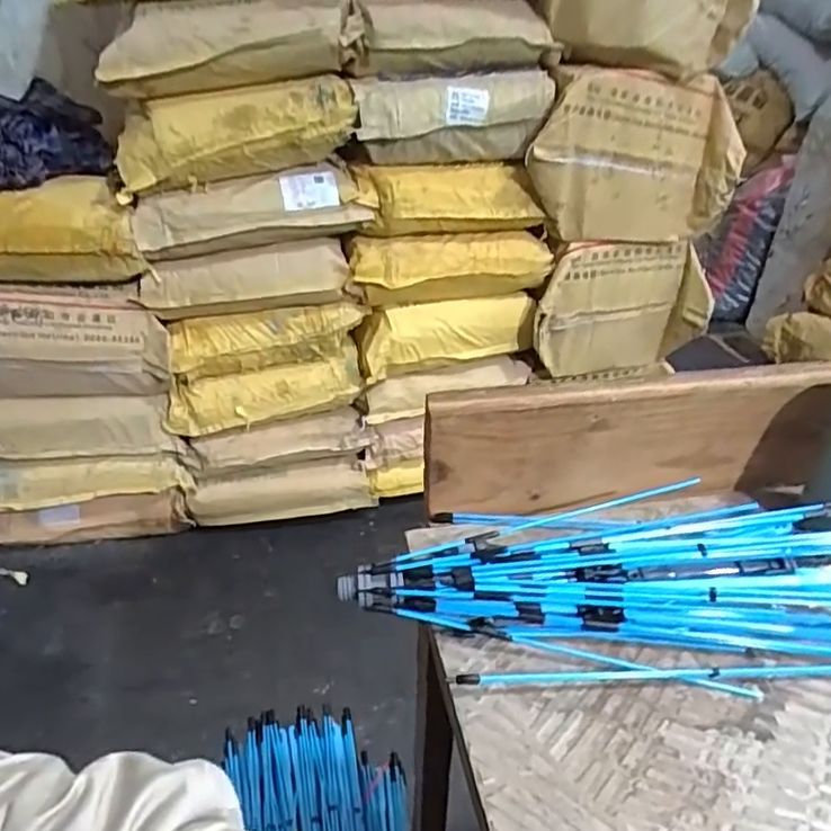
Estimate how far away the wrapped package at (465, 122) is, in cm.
123.1
